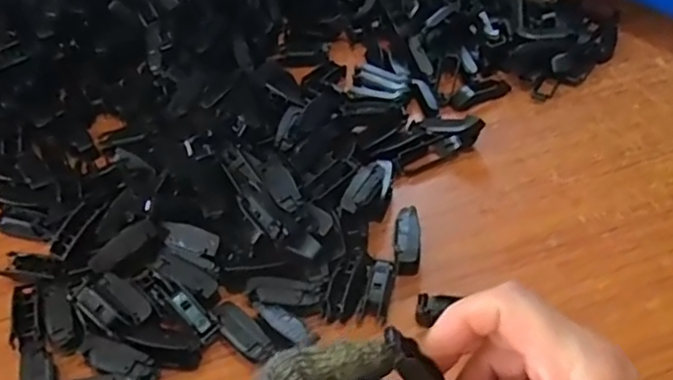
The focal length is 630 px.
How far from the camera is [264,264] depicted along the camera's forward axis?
412mm

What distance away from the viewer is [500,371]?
30.0 cm

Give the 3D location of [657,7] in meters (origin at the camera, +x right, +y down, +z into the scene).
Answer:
(0.296, -0.168, 0.584)

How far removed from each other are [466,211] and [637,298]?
0.125m

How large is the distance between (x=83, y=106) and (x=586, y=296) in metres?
0.432

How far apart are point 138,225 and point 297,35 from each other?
0.273 metres

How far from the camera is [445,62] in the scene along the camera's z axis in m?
0.570

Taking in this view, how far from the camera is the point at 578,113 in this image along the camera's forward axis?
530 mm

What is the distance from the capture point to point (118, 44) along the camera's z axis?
58.5 centimetres

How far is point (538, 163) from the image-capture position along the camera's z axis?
1.609 feet

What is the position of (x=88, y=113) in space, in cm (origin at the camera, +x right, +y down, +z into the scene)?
(-21.5, -6.7, 55.0)

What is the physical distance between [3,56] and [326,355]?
0.433 meters

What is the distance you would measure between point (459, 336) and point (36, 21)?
0.487 meters

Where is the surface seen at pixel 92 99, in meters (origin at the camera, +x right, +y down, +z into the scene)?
(-0.216, -0.080, 0.562)

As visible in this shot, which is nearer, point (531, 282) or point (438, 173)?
point (531, 282)

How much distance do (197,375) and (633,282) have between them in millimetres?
283

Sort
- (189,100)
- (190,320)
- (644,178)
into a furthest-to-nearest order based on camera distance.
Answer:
1. (189,100)
2. (644,178)
3. (190,320)

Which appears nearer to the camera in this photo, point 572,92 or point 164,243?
point 164,243

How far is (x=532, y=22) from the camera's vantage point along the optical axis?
593 millimetres

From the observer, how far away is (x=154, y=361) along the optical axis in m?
0.376

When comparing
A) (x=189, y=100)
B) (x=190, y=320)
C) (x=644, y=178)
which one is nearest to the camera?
(x=190, y=320)

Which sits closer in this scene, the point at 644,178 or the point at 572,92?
the point at 644,178

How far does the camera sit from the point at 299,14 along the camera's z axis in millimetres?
633
